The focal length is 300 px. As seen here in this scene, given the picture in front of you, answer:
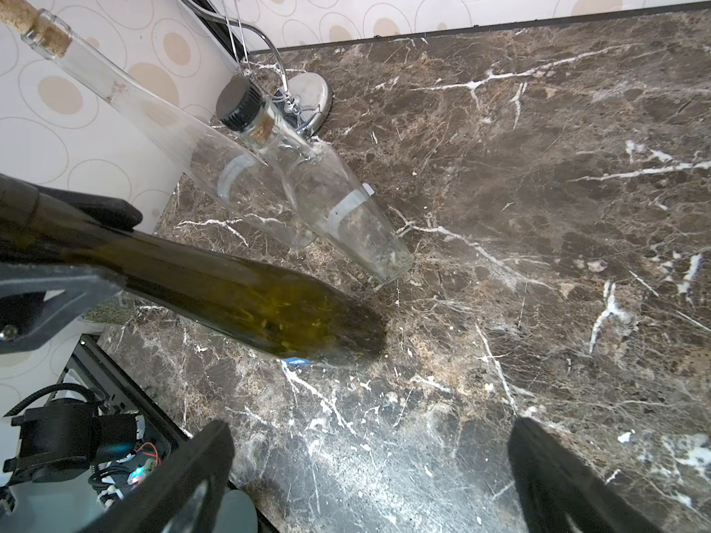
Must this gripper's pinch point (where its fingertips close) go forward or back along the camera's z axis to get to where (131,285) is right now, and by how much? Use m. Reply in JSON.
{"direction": "forward", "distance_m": 0.066}

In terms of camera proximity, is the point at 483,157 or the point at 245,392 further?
the point at 245,392

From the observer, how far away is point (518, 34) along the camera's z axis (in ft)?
1.37

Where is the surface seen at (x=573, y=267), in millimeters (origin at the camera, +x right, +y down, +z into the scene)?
(230, 1, 303)

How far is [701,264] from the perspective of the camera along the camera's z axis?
0.26 metres

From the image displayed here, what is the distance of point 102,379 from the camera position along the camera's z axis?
0.60 meters

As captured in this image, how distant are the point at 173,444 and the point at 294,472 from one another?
0.22 meters

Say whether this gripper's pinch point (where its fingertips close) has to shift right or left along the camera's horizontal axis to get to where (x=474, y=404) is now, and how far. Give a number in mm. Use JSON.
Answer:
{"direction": "right", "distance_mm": 120}

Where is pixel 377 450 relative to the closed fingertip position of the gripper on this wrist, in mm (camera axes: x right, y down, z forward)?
(21, 144, 244)

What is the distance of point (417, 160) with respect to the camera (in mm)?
431

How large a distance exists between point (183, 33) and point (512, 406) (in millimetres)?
932

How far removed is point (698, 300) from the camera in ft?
0.82

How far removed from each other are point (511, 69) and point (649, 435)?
426mm

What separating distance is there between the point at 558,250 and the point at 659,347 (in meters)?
0.12

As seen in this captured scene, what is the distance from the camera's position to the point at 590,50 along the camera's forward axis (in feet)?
1.19

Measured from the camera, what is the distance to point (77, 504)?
527 mm

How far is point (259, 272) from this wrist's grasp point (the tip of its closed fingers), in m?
0.13

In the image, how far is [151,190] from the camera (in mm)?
726

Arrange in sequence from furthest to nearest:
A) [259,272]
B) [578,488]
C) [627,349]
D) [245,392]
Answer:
[245,392], [627,349], [259,272], [578,488]

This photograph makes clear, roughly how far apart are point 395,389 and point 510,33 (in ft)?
1.62

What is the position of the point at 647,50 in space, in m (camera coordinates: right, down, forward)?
(0.344, -0.238, 0.332)

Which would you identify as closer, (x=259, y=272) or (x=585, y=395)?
(x=259, y=272)

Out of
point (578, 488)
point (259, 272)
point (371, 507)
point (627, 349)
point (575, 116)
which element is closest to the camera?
point (578, 488)

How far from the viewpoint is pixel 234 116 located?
0.569ft

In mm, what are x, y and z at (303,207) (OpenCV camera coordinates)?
(-40, -43, 239)

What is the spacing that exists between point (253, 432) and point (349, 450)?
0.15 meters

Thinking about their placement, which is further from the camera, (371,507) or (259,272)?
(371,507)
